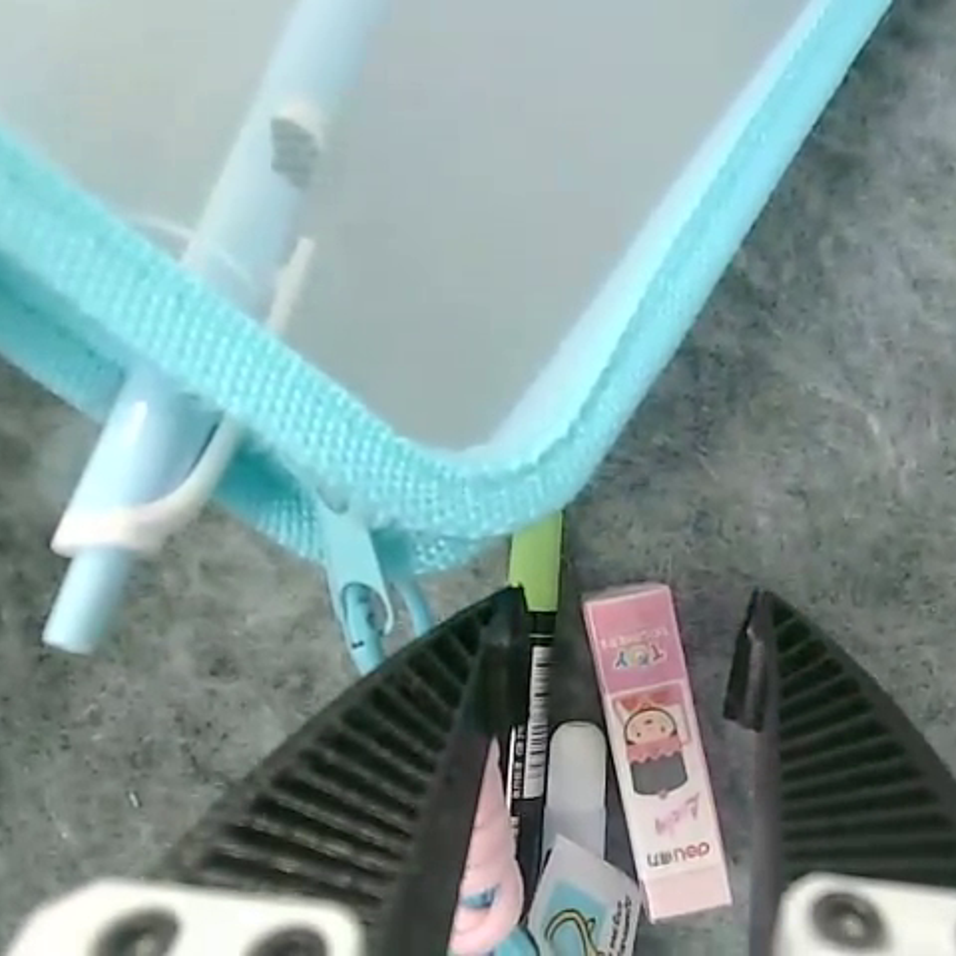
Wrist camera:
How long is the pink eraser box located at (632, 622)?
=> I'd say 0.060 m.
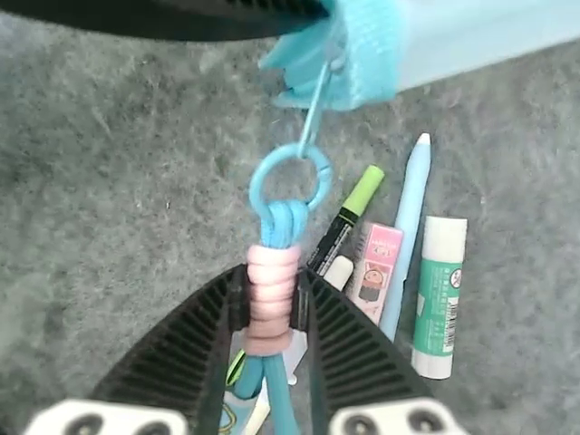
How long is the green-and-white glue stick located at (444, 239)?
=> I'd say 0.080 m.
